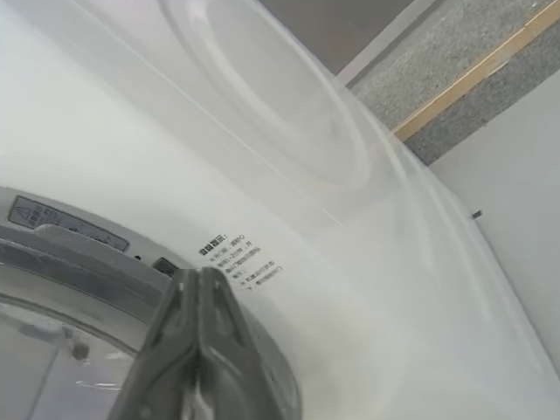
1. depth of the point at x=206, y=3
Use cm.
41.6 centimeters.
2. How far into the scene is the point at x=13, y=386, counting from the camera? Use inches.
17.0 inches.
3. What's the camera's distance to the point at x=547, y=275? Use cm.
65.5 centimeters.
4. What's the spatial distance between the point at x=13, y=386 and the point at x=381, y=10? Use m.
1.087 meters.
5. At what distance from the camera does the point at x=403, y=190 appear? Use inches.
21.2 inches.
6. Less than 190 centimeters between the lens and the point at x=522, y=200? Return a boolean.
True
